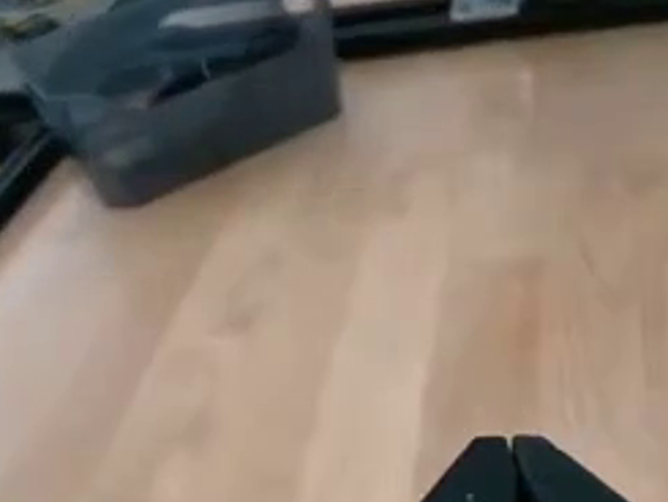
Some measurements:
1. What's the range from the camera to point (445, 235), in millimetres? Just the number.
474
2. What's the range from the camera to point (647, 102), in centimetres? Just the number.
54.5
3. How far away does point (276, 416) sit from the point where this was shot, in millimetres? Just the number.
387
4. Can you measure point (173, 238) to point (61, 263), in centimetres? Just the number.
7.0
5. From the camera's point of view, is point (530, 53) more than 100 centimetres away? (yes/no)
no
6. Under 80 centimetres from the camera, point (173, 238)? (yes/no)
yes
